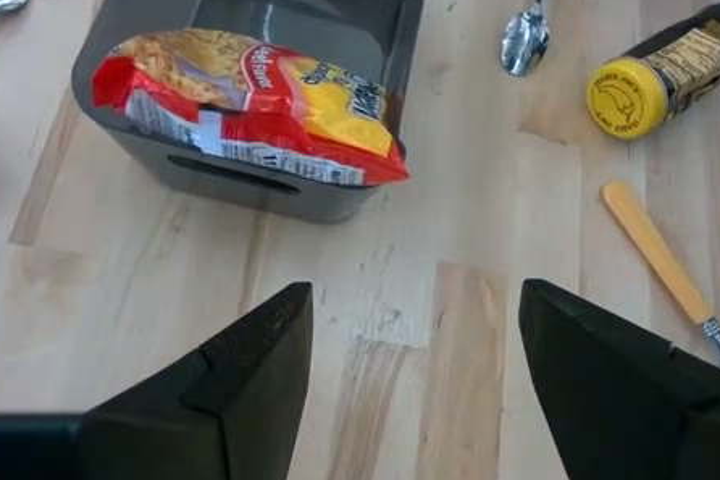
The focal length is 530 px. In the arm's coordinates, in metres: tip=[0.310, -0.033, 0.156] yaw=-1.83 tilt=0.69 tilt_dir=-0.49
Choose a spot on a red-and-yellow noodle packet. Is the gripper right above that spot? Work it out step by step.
Red-and-yellow noodle packet: pixel (228, 92)
Spot straight below the gripper: (331, 350)
Gap right in the image ≈ -0.051 m
Gap up in the image ≈ 0.082 m
Image right, in the arm's axes = (cos(yaw), sin(yaw)) = (cos(-1.83), sin(-1.83)) = (-0.256, -0.967)
Image up, in the arm's axes = (-sin(yaw), cos(yaw)) = (0.967, -0.256)
Move = gap right × image right + gap up × image up = -0.051 × (-0.256, -0.967) + 0.082 × (0.967, -0.256) = (0.092, 0.028) m
New position = tip + move = (0.310, -0.033) + (0.092, 0.028) = (0.402, -0.005) m
Distance to move = √(0.092² + 0.028²) = 0.096 m
Lined up (within 0.02 m)? 0.096 ≥ 0.02, so no
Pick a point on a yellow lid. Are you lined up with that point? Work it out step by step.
Yellow lid: pixel (627, 92)
Spot straight below the gripper: (331, 350)
Gap right in the image ≈ 0.169 m
Gap up in the image ≈ 0.147 m
Image right, in the arm's axes = (cos(yaw), sin(yaw)) = (cos(-1.83), sin(-1.83)) = (-0.256, -0.967)
Image up, in the arm's axes = (-sin(yaw), cos(yaw)) = (0.967, -0.256)
Move = gap right × image right + gap up × image up = 0.169 × (-0.256, -0.967) + 0.147 × (0.967, -0.256) = (0.099, -0.201) m
New position = tip + move = (0.310, -0.033) + (0.099, -0.201) = (0.409, -0.234) m
Distance to move = √(0.099² + (-0.201)²) = 0.224 m
Lined up (within 0.02 m)? 0.224 ≥ 0.02, so no
